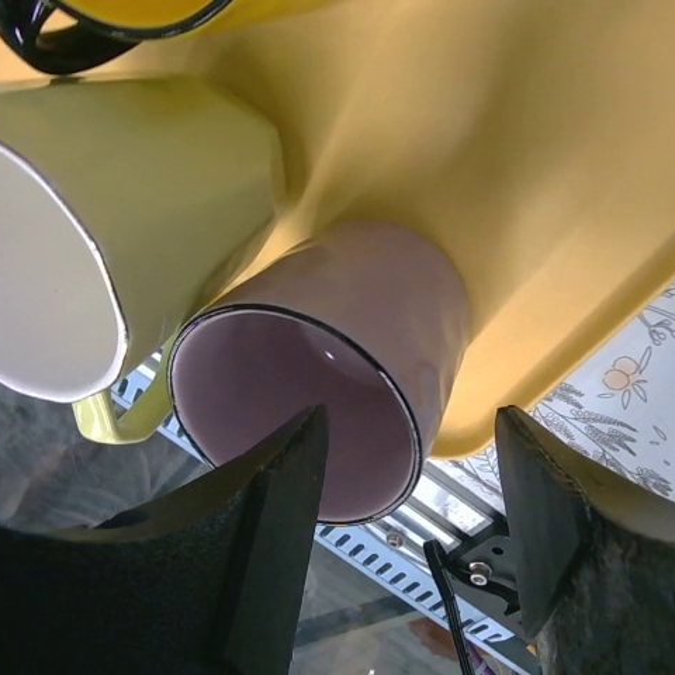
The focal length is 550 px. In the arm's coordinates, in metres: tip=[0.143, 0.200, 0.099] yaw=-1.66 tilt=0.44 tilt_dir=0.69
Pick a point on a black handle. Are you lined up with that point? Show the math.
Black handle: pixel (69, 49)
Going straight down, the gripper lands at: (422, 391)
Error right in the image ≈ -0.101 m
Error up in the image ≈ 0.083 m
Image right, in the arm's axes = (cos(yaw), sin(yaw)) = (cos(-1.66), sin(-1.66)) = (-0.089, -0.996)
Image up, in the arm's axes = (-sin(yaw), cos(yaw)) = (0.996, -0.089)
Move = error right × image right + error up × image up = -0.101 × (-0.089, -0.996) + 0.083 × (0.996, -0.089) = (0.092, 0.093) m
New position = tip + move = (0.143, 0.200) + (0.092, 0.093) = (0.235, 0.293) m
Length of the move = √(0.092² + 0.093²) = 0.131 m
Lined up (within 0.02 m)? 0.131 ≥ 0.02, so no
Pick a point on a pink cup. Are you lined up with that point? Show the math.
Pink cup: pixel (355, 324)
Going straight down, the gripper lands at: (422, 391)
Error right in the image ≈ -0.020 m
Error up in the image ≈ 0.017 m
Image right, in the arm's axes = (cos(yaw), sin(yaw)) = (cos(-1.66), sin(-1.66)) = (-0.089, -0.996)
Image up, in the arm's axes = (-sin(yaw), cos(yaw)) = (0.996, -0.089)
Move = error right × image right + error up × image up = -0.020 × (-0.089, -0.996) + 0.017 × (0.996, -0.089) = (0.019, 0.018) m
New position = tip + move = (0.143, 0.200) + (0.019, 0.018) = (0.162, 0.218) m
Length of the move = √(0.019² + 0.018²) = 0.026 m
Lined up (within 0.02 m)? 0.026 ≥ 0.02, so no
